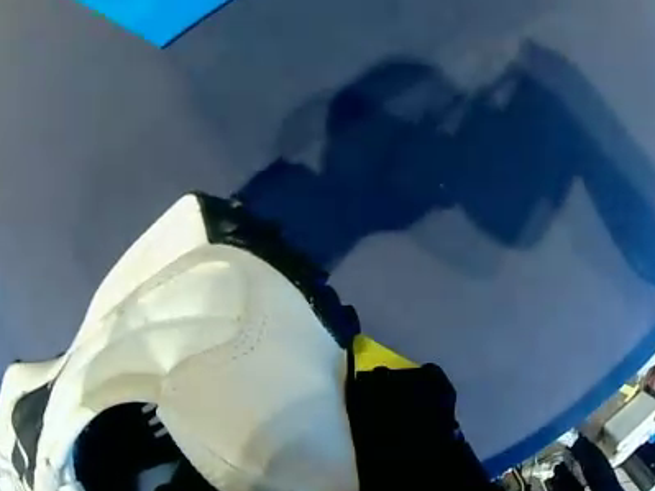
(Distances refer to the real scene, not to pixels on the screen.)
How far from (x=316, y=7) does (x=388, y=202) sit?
0.171 meters

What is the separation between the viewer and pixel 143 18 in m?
0.180

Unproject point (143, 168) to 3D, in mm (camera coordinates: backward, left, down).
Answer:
(-262, 159, -63)

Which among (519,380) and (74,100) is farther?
(519,380)

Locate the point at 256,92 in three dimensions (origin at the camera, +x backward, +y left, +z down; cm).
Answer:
(-24.7, 5.6, -11.8)

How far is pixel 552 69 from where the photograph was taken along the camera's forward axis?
0.237 metres

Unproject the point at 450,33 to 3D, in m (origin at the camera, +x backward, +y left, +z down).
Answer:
(-0.233, -0.103, -0.172)

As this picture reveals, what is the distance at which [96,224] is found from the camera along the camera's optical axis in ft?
0.905

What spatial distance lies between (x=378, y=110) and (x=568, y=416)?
459mm

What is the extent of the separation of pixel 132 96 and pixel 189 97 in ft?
0.191

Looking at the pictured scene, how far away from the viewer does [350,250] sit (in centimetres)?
28.1

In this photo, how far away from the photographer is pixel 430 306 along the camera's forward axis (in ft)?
0.967

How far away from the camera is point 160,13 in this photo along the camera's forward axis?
186 millimetres

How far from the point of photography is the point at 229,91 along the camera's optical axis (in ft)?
0.809

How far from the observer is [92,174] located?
263mm

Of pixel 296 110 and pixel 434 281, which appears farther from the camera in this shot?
pixel 434 281

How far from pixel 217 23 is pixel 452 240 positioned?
0.269 metres

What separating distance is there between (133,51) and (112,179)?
0.117 metres

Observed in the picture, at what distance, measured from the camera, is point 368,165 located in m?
0.263

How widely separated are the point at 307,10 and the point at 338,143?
0.114m

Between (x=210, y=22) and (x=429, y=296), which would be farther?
(x=429, y=296)
